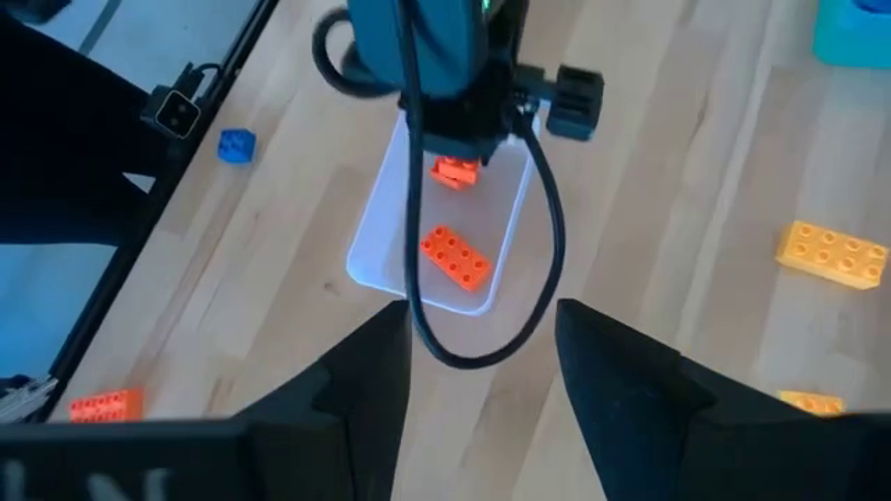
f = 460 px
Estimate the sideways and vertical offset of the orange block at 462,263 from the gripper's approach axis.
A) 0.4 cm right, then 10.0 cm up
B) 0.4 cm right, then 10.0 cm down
B)

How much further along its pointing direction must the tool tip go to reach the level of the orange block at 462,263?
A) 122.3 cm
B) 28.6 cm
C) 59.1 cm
B)

